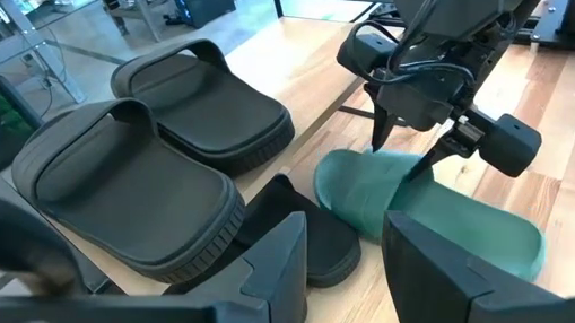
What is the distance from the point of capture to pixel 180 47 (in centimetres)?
35.9

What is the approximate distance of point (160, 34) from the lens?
3441 mm

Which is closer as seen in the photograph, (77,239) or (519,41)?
(77,239)

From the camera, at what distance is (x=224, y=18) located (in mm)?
3384

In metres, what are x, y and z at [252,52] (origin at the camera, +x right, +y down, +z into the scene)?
(-0.044, -0.140, 0.476)

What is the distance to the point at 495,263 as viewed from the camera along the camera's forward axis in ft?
1.10

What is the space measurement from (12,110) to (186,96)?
246.1 cm

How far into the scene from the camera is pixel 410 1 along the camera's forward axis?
22.4 cm

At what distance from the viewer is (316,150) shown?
53.6cm

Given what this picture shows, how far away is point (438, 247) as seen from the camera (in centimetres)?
7.6

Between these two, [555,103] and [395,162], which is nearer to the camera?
[395,162]

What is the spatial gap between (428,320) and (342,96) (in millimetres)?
308

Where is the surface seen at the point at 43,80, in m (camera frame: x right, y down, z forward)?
(-1.800, -0.597, 2.823)

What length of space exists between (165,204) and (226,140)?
66mm

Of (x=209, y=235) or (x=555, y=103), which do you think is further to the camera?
(x=555, y=103)

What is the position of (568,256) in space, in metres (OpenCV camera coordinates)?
(0.273, 0.093, 0.333)

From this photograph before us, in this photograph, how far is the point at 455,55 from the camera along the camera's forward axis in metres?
0.27

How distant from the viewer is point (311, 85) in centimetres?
38.5

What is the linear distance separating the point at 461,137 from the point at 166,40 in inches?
134.53

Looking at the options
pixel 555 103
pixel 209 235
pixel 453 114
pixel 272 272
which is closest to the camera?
pixel 272 272

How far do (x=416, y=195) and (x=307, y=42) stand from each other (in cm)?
23.1

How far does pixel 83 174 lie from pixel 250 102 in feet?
0.50

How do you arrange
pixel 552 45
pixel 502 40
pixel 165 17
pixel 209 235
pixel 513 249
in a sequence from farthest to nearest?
1. pixel 165 17
2. pixel 552 45
3. pixel 513 249
4. pixel 502 40
5. pixel 209 235
